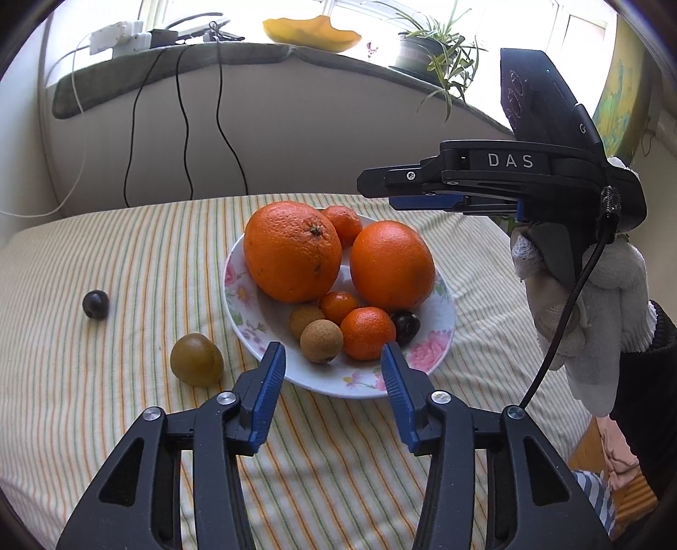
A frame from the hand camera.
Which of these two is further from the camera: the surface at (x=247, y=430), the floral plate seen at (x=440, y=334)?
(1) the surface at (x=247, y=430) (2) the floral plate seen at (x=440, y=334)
2
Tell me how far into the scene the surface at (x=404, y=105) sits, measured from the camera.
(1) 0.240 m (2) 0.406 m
2
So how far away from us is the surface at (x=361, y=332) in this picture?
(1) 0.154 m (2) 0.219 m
1
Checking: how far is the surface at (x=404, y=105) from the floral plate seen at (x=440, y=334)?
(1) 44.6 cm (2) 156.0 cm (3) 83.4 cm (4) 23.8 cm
1
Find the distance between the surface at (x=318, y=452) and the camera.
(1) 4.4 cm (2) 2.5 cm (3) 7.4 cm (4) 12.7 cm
4
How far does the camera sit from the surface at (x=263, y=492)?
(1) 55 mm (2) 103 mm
2
